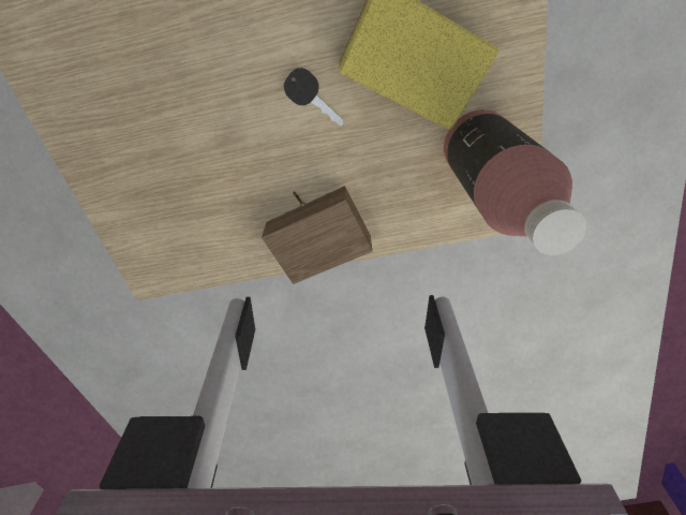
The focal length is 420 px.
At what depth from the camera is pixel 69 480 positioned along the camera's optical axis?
2.217 metres

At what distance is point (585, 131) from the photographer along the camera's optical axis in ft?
1.255

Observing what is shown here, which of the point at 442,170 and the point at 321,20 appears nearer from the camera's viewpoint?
the point at 321,20

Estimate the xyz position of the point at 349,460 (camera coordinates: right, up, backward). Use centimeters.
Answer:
(1.1, -31.0, -64.5)

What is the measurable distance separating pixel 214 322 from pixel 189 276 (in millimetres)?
68

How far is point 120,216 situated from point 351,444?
1.453 feet

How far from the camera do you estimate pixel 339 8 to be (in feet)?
1.080

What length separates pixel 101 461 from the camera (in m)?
2.135

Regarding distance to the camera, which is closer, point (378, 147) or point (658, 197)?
point (378, 147)

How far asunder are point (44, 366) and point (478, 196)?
206.6 centimetres

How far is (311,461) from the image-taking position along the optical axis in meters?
0.645

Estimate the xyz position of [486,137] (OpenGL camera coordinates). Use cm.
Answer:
(10.7, 8.9, -31.6)

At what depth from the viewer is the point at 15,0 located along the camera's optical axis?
32.4 cm

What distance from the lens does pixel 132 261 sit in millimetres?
450

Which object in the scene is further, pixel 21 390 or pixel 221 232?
pixel 21 390

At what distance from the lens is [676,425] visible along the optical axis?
2.027 m

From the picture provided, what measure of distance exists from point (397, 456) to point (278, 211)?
436 mm
